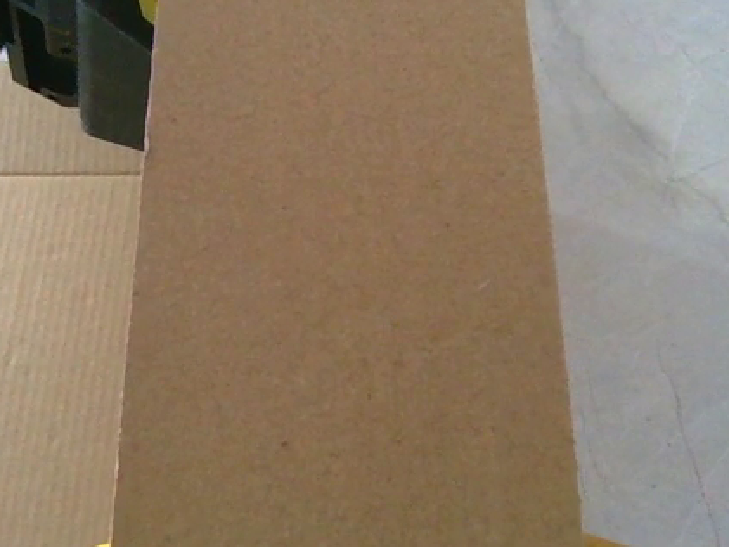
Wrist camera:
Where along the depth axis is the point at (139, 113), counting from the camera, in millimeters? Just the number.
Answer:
167
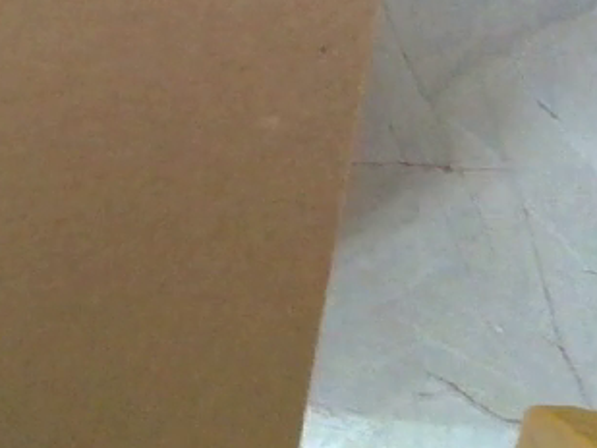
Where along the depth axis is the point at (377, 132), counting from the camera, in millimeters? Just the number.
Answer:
182
